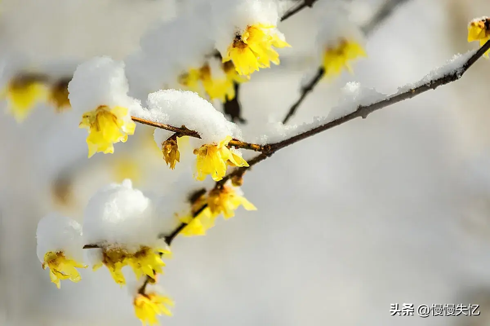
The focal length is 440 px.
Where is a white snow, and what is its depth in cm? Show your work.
Location: (189, 115)
Edges: (147, 100), (240, 134)
Apparent span = √((240 − 147)² + (134 − 100)²) = 99 px
Actual span ≈ 3.7 cm
Distance from the camera = focal length × actual span ÷ apparent span = 440 × 3.7 ÷ 99 = 16.4 cm
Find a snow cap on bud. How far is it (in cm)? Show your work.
Location: (120, 218)
Edges: (85, 210), (159, 230)
Apparent span = √((159 − 85)² + (230 − 210)²) = 77 px
Actual span ≈ 3.5 cm
Distance from the camera = focal length × actual span ÷ apparent span = 440 × 3.5 ÷ 77 = 20.0 cm
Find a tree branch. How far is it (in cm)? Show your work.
Location: (196, 135)
Edges: (132, 119), (269, 150)
Apparent span = √((269 − 132)² + (150 − 119)²) = 140 px
Actual span ≈ 5.1 cm
Distance from the camera = focal length × actual span ÷ apparent span = 440 × 5.1 ÷ 140 = 16.0 cm
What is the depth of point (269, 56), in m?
0.19
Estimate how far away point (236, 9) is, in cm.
18.1
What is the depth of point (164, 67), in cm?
23.5
